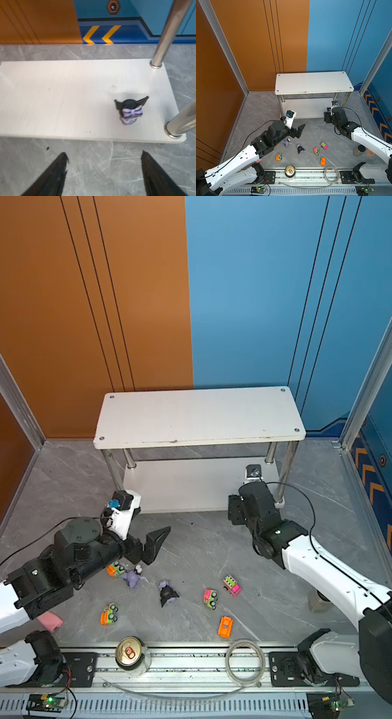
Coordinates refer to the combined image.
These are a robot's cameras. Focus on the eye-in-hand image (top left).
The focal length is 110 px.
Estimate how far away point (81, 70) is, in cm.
29.2
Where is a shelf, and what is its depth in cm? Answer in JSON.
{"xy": [52, 102], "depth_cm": 25.0}
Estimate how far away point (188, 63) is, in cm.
36.4
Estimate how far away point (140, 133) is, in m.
0.203
